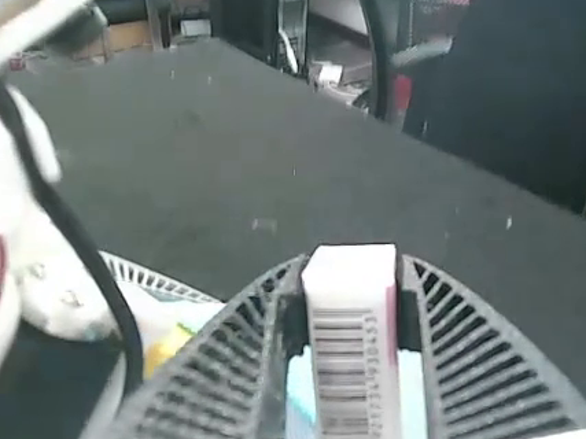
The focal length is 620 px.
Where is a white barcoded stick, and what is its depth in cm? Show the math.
Position in the image: (352, 361)
Opposite edges: (313, 379), (398, 377)
Span in pixels = sqrt((398 - 313)^2 + (379 - 377)^2) = 85 px
Real span ≈ 1.7 cm
Distance = focal length * real span / span in pixels = 620 * 1.7 / 85 = 12.4 cm
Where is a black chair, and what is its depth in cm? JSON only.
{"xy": [533, 59], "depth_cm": 65.9}
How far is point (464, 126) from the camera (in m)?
0.762
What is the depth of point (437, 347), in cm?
10.1
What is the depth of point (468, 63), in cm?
71.5
